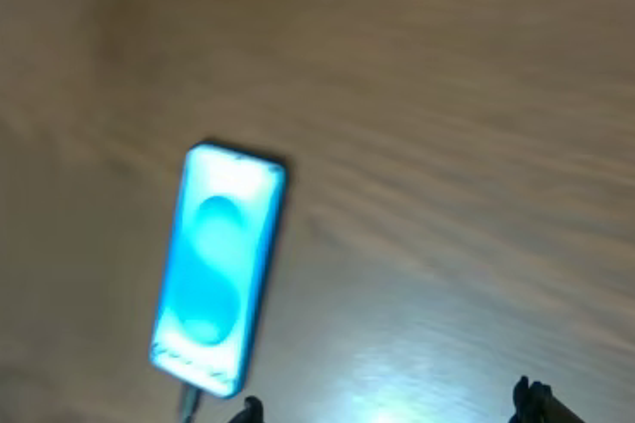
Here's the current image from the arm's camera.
(1) what depth is the phone at pixel x=234, y=177 at
Use m. No need to be exact. Digits only.
Solution: 0.35
(2) Quick question, how long is the phone at pixel x=234, y=177? Use m. No need to be exact. Digits only.
Solution: 0.16
